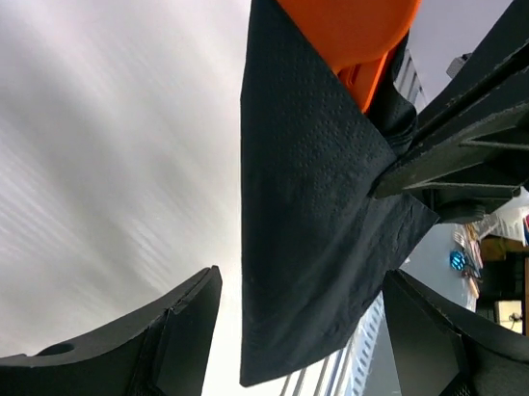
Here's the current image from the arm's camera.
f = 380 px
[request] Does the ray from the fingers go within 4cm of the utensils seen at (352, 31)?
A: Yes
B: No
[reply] B: No
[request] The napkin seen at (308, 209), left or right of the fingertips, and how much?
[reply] 0.3cm to the right.
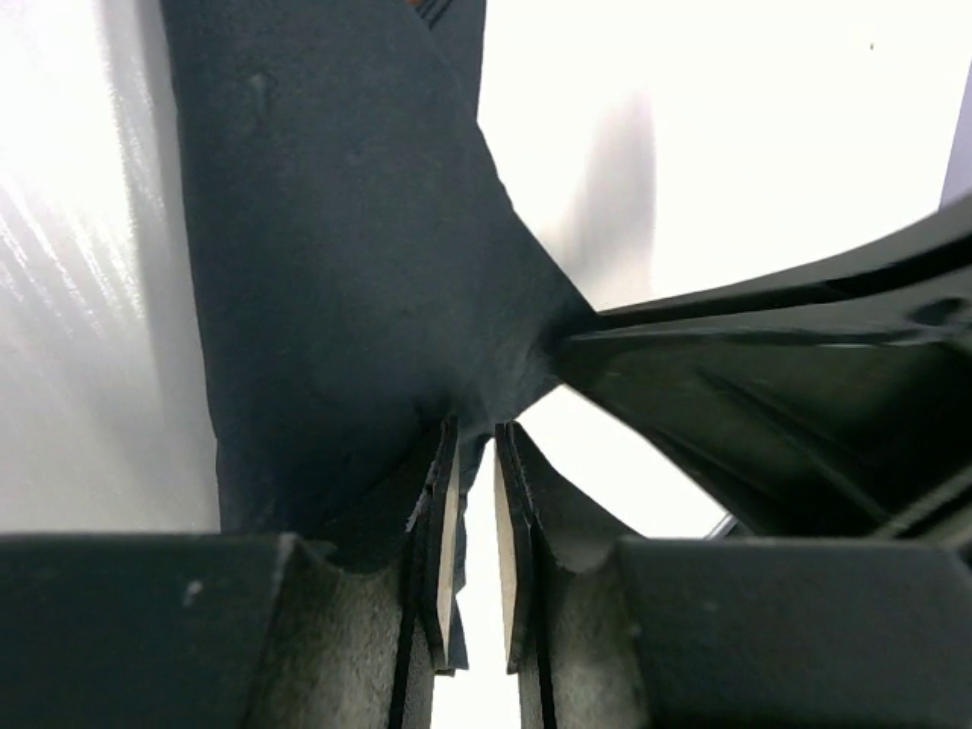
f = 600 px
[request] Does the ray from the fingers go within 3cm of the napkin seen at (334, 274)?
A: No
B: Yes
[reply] A: No
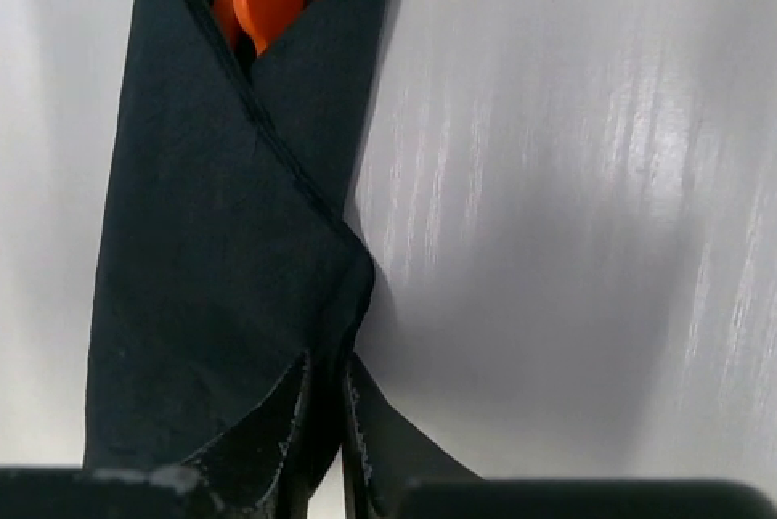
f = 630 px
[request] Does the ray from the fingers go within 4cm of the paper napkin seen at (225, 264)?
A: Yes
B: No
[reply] A: Yes
